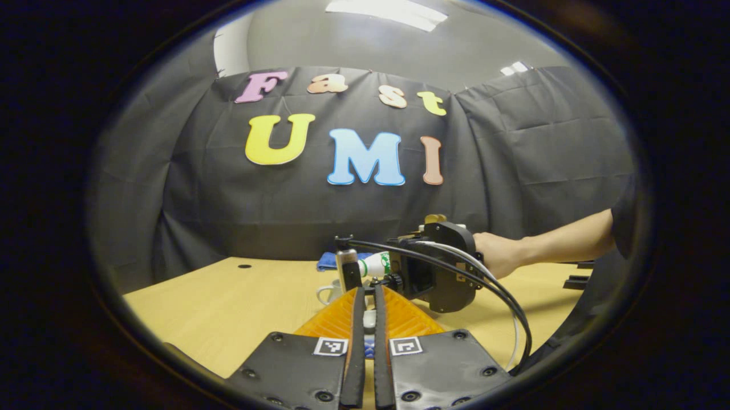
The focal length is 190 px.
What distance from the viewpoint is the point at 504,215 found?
77.6 cm

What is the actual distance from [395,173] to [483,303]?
2.492 ft

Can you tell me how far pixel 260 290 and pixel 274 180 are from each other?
1.873 feet

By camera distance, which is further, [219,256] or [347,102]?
[347,102]

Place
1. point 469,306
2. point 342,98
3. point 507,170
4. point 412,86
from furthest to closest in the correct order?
point 412,86 > point 342,98 > point 507,170 > point 469,306

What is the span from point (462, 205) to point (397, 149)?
0.531 meters

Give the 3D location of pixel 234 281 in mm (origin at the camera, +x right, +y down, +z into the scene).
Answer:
(-425, 261, 429)

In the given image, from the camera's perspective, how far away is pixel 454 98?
107.2 centimetres

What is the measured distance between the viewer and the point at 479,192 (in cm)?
93.9

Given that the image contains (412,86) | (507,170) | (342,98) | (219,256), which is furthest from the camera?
(412,86)

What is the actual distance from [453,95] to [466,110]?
22.1 centimetres

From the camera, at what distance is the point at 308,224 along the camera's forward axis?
2.610 ft

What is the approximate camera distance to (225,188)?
2.300 feet

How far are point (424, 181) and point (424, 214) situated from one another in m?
0.204

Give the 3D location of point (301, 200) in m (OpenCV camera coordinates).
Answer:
(-0.294, -0.050, 0.793)

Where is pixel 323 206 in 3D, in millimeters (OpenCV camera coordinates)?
(-198, -17, 813)

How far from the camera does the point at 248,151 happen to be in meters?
0.739

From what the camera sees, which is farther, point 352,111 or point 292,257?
point 352,111

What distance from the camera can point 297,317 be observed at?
293 mm

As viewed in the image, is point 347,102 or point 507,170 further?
point 347,102

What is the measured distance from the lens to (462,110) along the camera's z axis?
1037 millimetres

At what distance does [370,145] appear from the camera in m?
0.891

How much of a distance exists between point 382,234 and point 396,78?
1.303m
